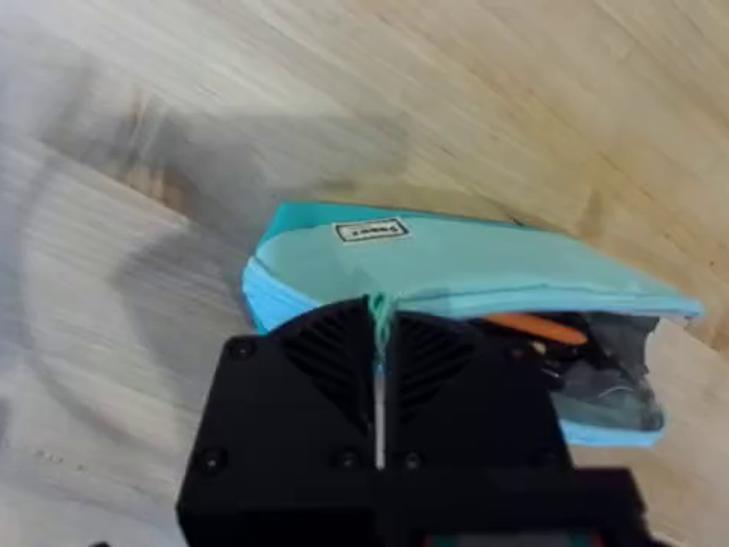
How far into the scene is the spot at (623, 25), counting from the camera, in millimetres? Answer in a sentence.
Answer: The spot at (623, 25) sits 337 millimetres from the camera.
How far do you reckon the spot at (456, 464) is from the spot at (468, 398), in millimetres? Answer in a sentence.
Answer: The 3D distance between the spot at (456, 464) and the spot at (468, 398) comes to 21 millimetres.
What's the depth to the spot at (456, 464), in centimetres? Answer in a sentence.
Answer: Relative to the camera, the spot at (456, 464) sits at a depth of 10.9 centimetres.
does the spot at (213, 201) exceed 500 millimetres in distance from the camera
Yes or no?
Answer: No
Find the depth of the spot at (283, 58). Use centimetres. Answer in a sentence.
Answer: The z-distance from the camera to the spot at (283, 58) is 28.2 centimetres.
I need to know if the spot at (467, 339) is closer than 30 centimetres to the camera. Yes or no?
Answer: Yes
